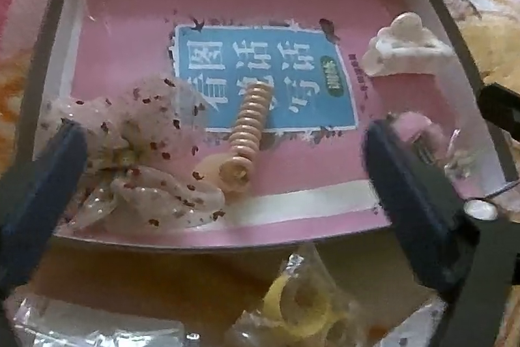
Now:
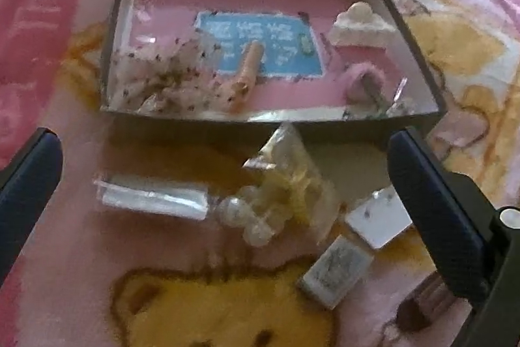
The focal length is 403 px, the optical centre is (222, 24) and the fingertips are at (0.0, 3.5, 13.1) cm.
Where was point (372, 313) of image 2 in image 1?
out of view
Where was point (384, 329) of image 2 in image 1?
out of view
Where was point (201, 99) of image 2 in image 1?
[171, 206]
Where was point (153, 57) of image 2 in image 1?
[98, 124]
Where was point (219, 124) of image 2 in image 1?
[199, 251]
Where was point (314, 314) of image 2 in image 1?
out of view
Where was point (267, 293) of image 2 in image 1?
out of view
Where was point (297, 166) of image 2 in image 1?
[315, 305]
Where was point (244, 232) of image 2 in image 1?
out of view
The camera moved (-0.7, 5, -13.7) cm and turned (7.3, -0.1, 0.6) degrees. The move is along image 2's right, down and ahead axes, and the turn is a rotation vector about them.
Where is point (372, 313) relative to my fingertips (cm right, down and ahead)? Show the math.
Match in image 1: out of view, so can't triangulate
Depth by eye ~ 20.9 cm
Right of the camera ~ 10.3 cm
Down from the camera ~ 19.9 cm
Offset = (right, down, depth) - fingertips = (10.3, 19.9, 20.9) - (0.0, 3.5, 13.1) = (10.3, 16.4, 7.8) cm
Would the fingertips close on that exact spot? no
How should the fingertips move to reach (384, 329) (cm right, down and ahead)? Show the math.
Match in image 1: out of view, so can't triangulate
Depth by eye ~ 19.9 cm
Right of the camera ~ 11.1 cm
Down from the camera ~ 20.8 cm
Offset = (right, down, depth) - fingertips = (11.1, 20.8, 19.9) - (0.0, 3.5, 13.1) = (11.1, 17.3, 6.8) cm
Would the fingertips close on that exact spot? no
